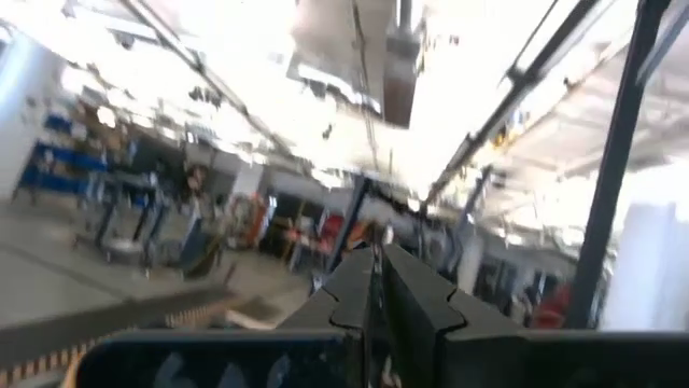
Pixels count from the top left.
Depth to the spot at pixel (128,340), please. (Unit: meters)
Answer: ~0.035 meters.
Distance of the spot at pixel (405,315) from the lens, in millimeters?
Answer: ~78 millimeters.
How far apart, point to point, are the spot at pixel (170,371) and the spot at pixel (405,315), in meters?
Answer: ~0.053 meters.
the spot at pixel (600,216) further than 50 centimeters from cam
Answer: Yes.
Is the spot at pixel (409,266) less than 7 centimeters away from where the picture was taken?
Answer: No.
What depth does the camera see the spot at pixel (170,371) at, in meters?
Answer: ~0.036 meters.
